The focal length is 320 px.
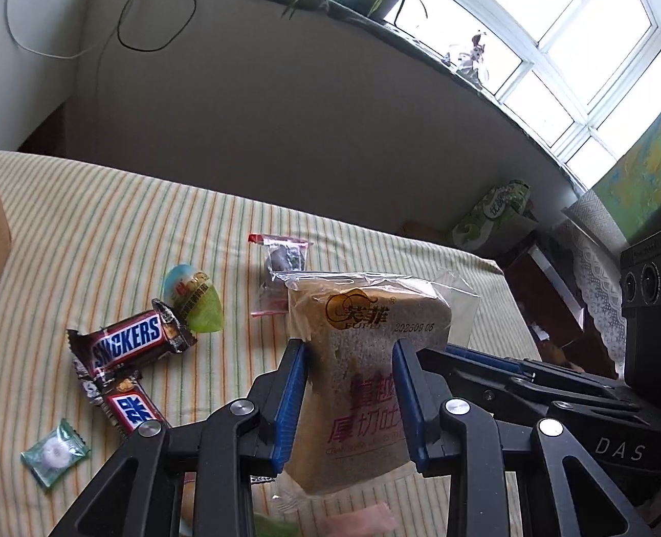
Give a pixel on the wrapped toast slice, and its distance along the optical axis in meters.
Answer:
(358, 372), 0.111 meters

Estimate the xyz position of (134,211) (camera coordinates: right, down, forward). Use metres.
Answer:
(-0.166, -0.047, 0.225)

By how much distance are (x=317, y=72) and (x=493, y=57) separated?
50.49 inches

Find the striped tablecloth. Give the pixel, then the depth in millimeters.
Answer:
(103, 214), 208 millimeters

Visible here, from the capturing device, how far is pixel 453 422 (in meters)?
0.070

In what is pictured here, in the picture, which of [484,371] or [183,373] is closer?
[484,371]

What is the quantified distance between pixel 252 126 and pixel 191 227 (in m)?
0.443

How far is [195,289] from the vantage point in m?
0.192

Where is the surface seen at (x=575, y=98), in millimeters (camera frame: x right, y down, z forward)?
(1500, -1068, 1293)

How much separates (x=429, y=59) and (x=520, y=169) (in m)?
0.474

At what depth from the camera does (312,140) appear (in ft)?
2.141

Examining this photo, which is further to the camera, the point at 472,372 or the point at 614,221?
the point at 614,221

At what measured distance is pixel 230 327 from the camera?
213mm

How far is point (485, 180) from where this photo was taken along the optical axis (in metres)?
0.816

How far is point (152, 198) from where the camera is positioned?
24.3 centimetres

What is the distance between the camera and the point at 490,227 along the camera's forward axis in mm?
837

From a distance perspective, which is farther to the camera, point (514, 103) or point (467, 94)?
point (514, 103)

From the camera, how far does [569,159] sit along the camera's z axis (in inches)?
65.34

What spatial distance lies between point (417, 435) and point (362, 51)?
642 millimetres
